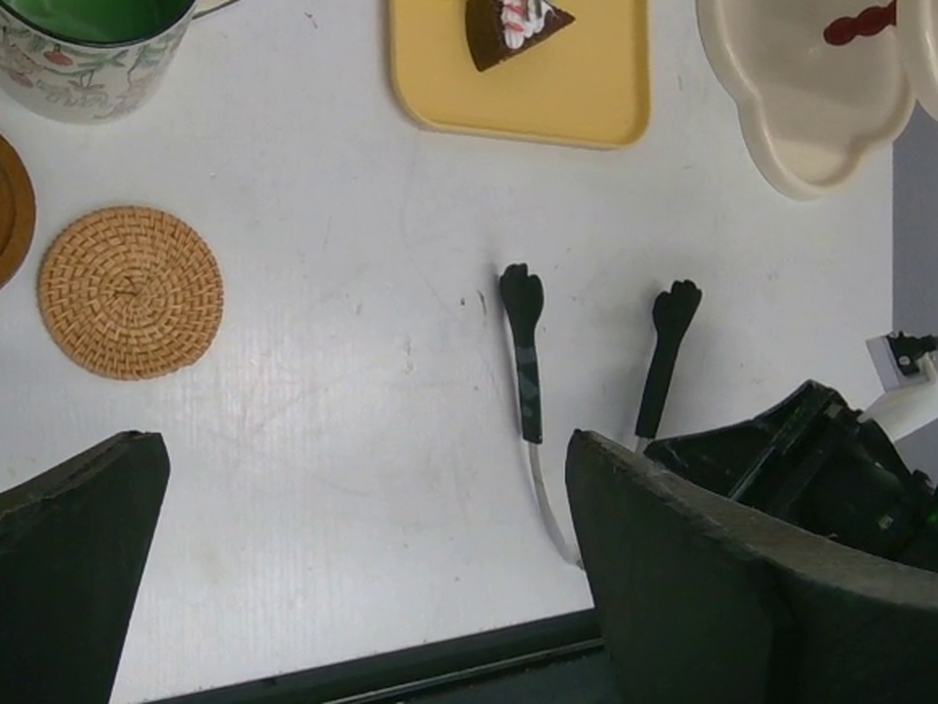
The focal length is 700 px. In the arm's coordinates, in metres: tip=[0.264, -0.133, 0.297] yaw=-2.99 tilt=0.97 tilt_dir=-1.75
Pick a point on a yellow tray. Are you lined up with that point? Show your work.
Yellow tray: at (561, 96)
Spot straight below the gripper: (155, 402)
Offset right in the image ≈ 0.283 m
Offset up in the image ≈ 0.224 m
Image right, in the arm's axes = (cos(yaw), sin(yaw)) = (cos(-2.99), sin(-2.99)) = (-0.989, -0.151)
Image up, in the arm's axes = (-sin(yaw), cos(yaw)) = (0.151, -0.989)
Move = offset right * image right + offset up * image up = 0.283 * (-0.989, -0.151) + 0.224 * (0.151, -0.989) = (-0.246, -0.264) m
Goal = tip + move = (0.264, -0.133) + (-0.246, -0.264) = (0.018, -0.397) m
Distance to move = sqrt((-0.246)^2 + (-0.264)^2) = 0.361 m
Lined up (within 0.02 m)? 0.361 >= 0.02, so no
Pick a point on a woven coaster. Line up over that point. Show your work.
Woven coaster: at (133, 289)
Spot straight below the gripper: (155, 402)
Offset right in the image ≈ -0.014 m
Offset up in the image ≈ 0.064 m
Image right, in the arm's axes = (cos(yaw), sin(yaw)) = (cos(-2.99), sin(-2.99)) = (-0.989, -0.151)
Image up, in the arm's axes = (-sin(yaw), cos(yaw)) = (0.151, -0.989)
Move = offset right * image right + offset up * image up = -0.014 * (-0.989, -0.151) + 0.064 * (0.151, -0.989) = (0.024, -0.061) m
Goal = tip + move = (0.264, -0.133) + (0.024, -0.061) = (0.288, -0.194) m
Distance to move = sqrt(0.024^2 + (-0.061)^2) = 0.066 m
Already lined up (within 0.02 m)? 0.066 >= 0.02, so no
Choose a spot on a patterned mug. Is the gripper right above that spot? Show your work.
Patterned mug: at (65, 46)
Spot straight below the gripper: (155, 402)
Offset right in the image ≈ -0.054 m
Offset up in the image ≈ 0.151 m
Image right, in the arm's axes = (cos(yaw), sin(yaw)) = (cos(-2.99), sin(-2.99)) = (-0.989, -0.151)
Image up, in the arm's axes = (-sin(yaw), cos(yaw)) = (0.151, -0.989)
Move = offset right * image right + offset up * image up = -0.054 * (-0.989, -0.151) + 0.151 * (0.151, -0.989) = (0.076, -0.141) m
Goal = tip + move = (0.264, -0.133) + (0.076, -0.141) = (0.340, -0.274) m
Distance to move = sqrt(0.076^2 + (-0.141)^2) = 0.160 m
Lined up (within 0.02 m)? 0.160 >= 0.02, so no
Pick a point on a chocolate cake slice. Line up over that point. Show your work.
Chocolate cake slice: at (512, 21)
Spot straight below the gripper: (155, 402)
Offset right in the image ≈ 0.214 m
Offset up in the image ≈ 0.248 m
Image right, in the arm's axes = (cos(yaw), sin(yaw)) = (cos(-2.99), sin(-2.99)) = (-0.989, -0.151)
Image up, in the arm's axes = (-sin(yaw), cos(yaw)) = (0.151, -0.989)
Move = offset right * image right + offset up * image up = 0.214 * (-0.989, -0.151) + 0.248 * (0.151, -0.989) = (-0.174, -0.278) m
Goal = tip + move = (0.264, -0.133) + (-0.174, -0.278) = (0.090, -0.411) m
Distance to move = sqrt((-0.174)^2 + (-0.278)^2) = 0.328 m
Already lined up (within 0.02 m)? 0.328 >= 0.02, so no
